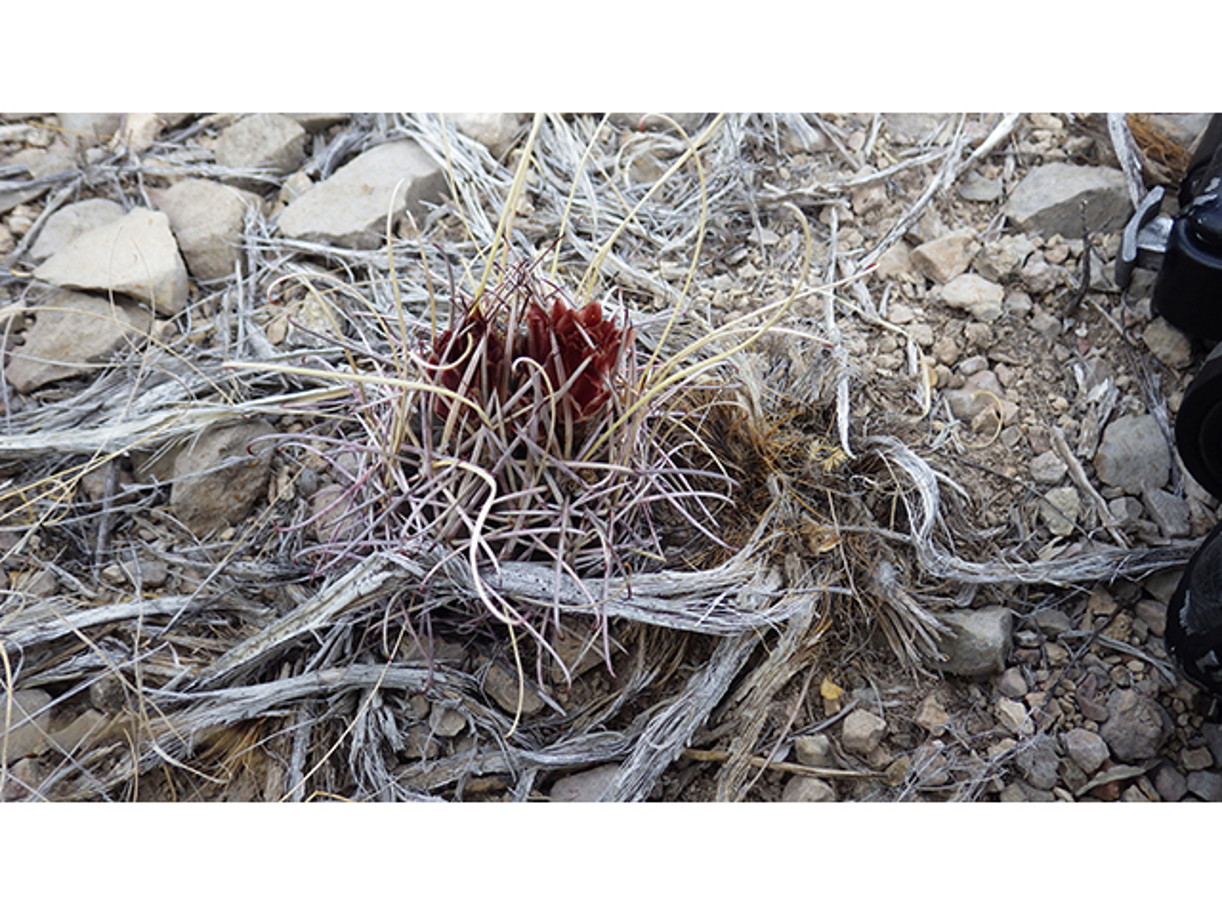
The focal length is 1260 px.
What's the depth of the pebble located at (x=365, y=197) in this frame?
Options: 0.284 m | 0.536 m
0.536 m

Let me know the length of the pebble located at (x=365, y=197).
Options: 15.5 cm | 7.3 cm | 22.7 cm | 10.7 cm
7.3 cm

